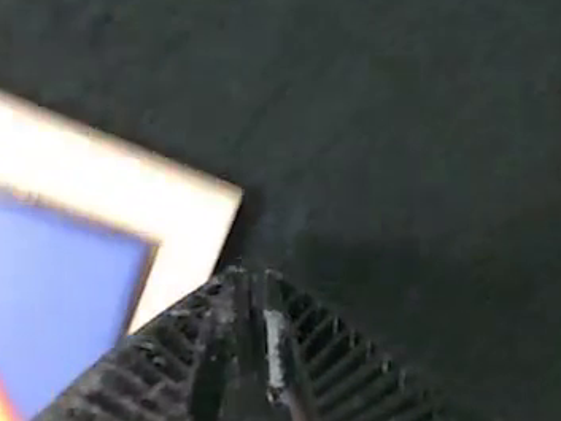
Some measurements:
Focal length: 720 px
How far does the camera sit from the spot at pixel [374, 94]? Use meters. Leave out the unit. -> 0.138
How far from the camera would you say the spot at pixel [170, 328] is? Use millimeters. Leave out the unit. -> 111
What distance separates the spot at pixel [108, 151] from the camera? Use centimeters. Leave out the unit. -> 13.4
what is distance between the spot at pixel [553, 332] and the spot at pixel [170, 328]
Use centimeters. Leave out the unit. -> 8.1
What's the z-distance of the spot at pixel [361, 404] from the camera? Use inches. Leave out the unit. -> 3.8
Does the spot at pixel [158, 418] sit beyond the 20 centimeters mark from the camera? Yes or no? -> no
